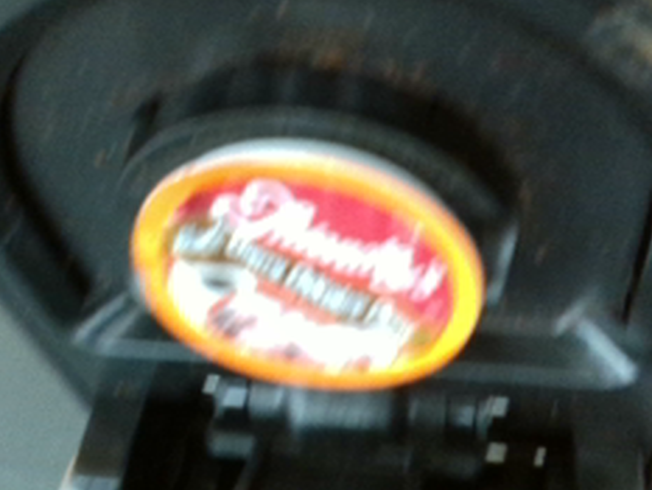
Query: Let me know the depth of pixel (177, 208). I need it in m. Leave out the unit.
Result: 0.112
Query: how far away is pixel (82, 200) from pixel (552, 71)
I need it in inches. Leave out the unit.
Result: 3.0
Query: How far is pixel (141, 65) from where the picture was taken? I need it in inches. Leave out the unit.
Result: 4.4
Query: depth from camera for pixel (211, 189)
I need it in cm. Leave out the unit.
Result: 10.9
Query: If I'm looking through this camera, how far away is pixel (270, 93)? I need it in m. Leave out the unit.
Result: 0.106
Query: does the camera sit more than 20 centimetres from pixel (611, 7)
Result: no
